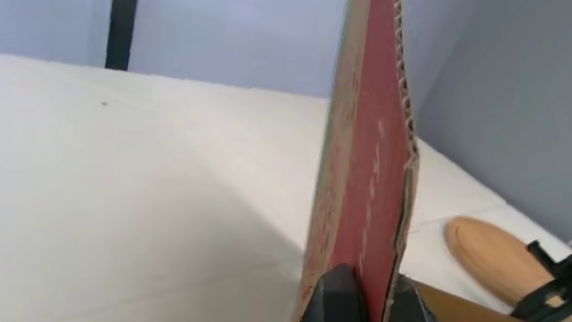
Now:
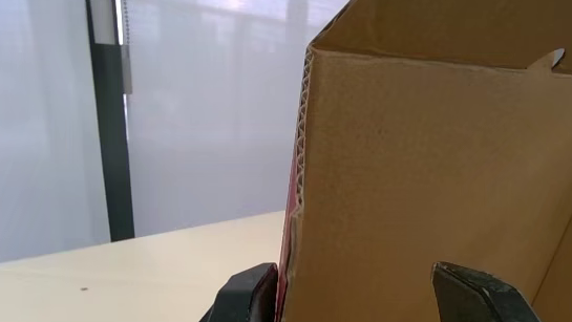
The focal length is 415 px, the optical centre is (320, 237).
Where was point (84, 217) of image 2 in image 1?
[84, 36]
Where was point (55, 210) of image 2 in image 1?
[58, 18]
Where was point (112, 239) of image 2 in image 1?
[106, 67]
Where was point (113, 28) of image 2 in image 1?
out of view
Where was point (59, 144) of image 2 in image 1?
out of view
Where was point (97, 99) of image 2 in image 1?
out of view
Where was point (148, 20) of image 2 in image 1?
out of view
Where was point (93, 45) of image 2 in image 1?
out of view
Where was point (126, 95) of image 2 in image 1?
out of view
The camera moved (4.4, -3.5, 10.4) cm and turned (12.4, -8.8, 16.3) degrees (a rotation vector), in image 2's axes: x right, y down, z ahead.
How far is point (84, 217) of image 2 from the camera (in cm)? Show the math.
Match in image 1: (84, 36)
Lens distortion: small
With the camera's turn undone = (84, 36) rotated by (-12.4, 8.8, -16.3) degrees = (144, 202)
Shift in x = 144 - 84 = 60 px
Pixels from centre = 144 - 320 = -176 px
Depth = (focal length · move right - pixels from centre · move ahead) / shift = (415 · 4.4 - (-176) · 10.4) / 60 = (1826 - (-1830.4)) / 60 = 3656.4 / 60 = 60.9 cm
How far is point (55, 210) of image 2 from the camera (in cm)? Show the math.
Match in image 1: (58, 18)
Lens distortion: small
With the camera's turn undone = (58, 18) rotated by (-12.4, 8.8, -16.3) degrees = (122, 194)
Shift in x = 122 - 55 = 67 px
Pixels from centre = 122 - 320 = -198 px
Depth = (focal length · move right - pixels from centre · move ahead) / shift = (415 · 4.4 - (-198) · 10.4) / 67 = (1826 - (-2059.2)) / 67 = 3885.2 / 67 = 58.0 cm
